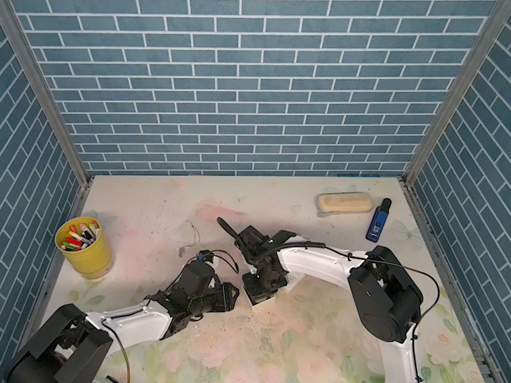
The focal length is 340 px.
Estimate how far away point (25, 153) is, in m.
0.928
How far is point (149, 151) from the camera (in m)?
1.190
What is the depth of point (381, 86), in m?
1.004
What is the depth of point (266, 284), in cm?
81.9
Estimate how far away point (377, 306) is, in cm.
52.1
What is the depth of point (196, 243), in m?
1.056
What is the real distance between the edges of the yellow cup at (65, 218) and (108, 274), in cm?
19.3
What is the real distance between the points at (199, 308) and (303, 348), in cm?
30.5
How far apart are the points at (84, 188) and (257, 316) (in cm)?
79.5
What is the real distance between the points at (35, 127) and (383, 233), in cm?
109.5
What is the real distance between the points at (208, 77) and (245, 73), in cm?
10.3
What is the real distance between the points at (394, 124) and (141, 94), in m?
0.801
